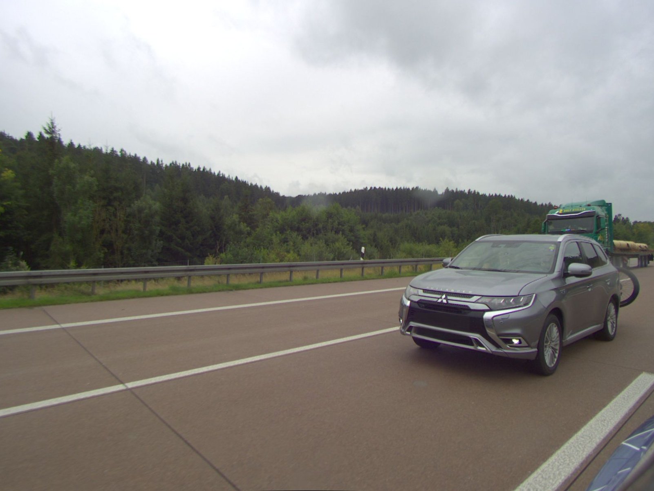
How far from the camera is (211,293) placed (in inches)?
440

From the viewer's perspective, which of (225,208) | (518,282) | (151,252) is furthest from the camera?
(225,208)

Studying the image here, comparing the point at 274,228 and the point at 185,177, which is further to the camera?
the point at 185,177

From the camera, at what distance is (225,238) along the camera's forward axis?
56.2 m

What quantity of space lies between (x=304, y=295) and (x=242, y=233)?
4014cm

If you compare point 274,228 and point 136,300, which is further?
point 274,228

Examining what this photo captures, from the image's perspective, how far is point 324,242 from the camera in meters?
35.2

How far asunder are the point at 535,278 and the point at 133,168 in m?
50.6

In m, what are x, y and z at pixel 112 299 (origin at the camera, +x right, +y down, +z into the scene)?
(-5.38, 1.31, 9.94)

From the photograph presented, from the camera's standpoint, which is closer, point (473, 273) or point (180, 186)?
point (473, 273)

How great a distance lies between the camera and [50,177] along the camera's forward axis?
1404 inches

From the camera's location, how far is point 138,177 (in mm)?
47787

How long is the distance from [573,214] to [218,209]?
44654 millimetres

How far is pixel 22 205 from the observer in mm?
40171

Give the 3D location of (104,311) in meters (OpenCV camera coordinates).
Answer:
(-4.61, 1.32, 8.21)

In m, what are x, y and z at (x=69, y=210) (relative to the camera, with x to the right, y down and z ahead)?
(-21.75, -2.87, 33.25)

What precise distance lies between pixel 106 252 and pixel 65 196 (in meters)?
9.11

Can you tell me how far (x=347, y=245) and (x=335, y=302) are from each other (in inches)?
1133

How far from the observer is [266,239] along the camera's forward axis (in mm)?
42037

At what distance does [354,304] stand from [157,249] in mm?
36692

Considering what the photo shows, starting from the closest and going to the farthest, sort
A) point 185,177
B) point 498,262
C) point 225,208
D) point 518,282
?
point 518,282 < point 498,262 < point 185,177 < point 225,208

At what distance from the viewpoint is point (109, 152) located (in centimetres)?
4381

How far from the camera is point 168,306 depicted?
899cm
